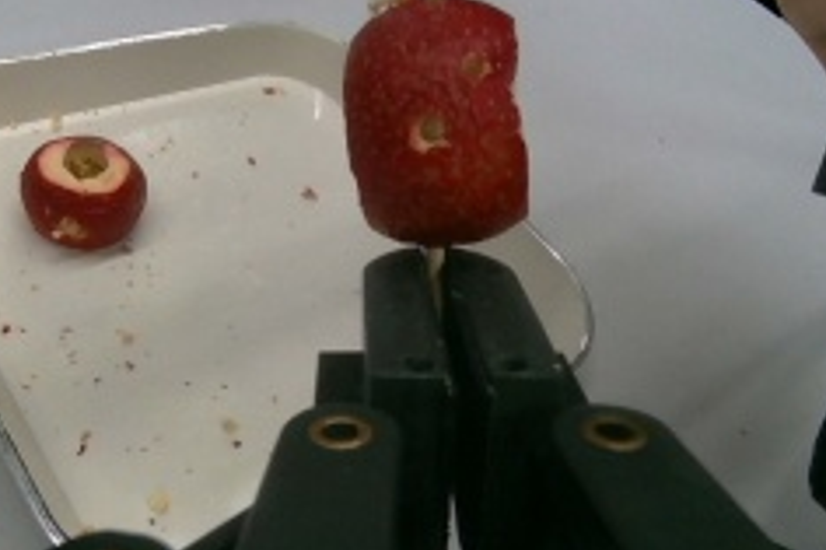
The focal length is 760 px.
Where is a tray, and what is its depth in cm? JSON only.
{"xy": [138, 348], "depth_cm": 17.7}
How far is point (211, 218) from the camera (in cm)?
20.9
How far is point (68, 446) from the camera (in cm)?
15.7
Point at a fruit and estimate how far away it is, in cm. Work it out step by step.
Pixel: (82, 183)
Edge pixels: (22, 192), (145, 192)
Apparent size = 145 - 22 = 123 px
Actual size: about 2.8 cm
Depth = focal length * actual size / apparent size = 760 * 2.8 / 123 = 17.3 cm
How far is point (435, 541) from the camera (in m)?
0.08
